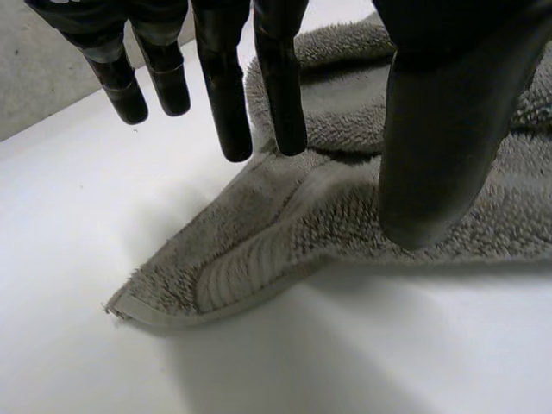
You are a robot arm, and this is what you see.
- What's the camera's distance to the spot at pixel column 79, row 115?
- ~0.516m
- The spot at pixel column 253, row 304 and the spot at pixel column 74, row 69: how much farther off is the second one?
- ~0.397m
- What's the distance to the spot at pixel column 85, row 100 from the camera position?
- ~0.573m
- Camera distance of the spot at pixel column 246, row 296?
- ~0.182m
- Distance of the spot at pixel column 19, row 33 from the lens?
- ~0.521m
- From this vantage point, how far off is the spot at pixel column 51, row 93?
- ~0.572m
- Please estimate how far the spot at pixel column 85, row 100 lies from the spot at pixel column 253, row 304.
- ~0.555m
